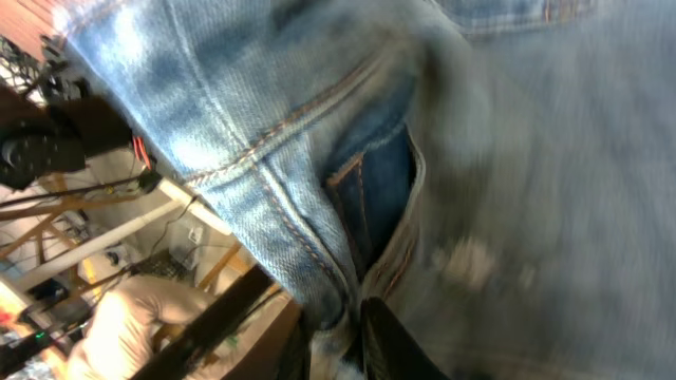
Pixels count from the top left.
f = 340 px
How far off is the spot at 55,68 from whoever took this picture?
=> Close to 41.4cm.
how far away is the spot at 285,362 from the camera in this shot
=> The depth is 6.1cm.
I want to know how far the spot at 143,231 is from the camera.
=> About 191.2cm.
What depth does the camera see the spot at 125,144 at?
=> Approximately 40.0cm.
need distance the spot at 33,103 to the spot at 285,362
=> It's about 37.6cm.
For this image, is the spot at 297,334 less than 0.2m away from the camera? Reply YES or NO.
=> YES
